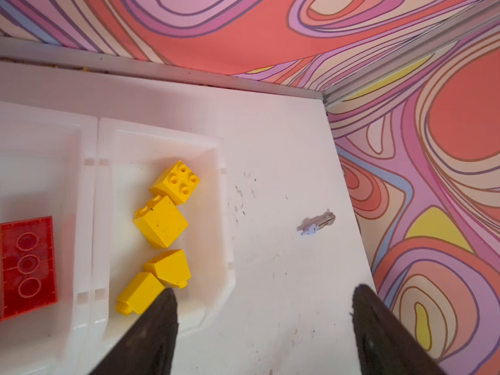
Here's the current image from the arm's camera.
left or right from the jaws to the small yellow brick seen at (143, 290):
left
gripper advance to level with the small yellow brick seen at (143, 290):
10.0 cm
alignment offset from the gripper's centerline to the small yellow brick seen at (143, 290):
left: 10.7 cm / down: 12.4 cm
